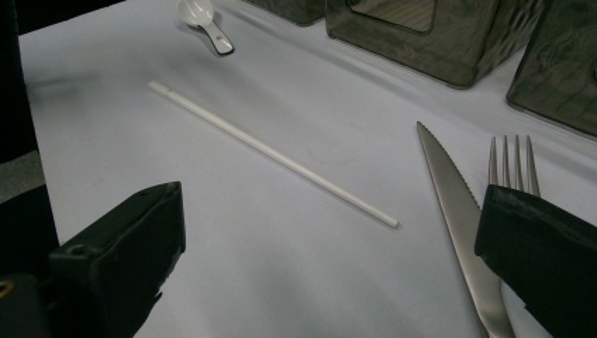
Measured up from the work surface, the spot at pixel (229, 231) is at 0.0 centimeters.
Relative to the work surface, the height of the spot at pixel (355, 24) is 2.1 centimeters.
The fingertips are 5.7 centimeters off the work surface.
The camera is 14.9 centimeters above the work surface.
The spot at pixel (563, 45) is 4.3 centimeters above the work surface.
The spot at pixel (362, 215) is 0.0 centimeters above the work surface.
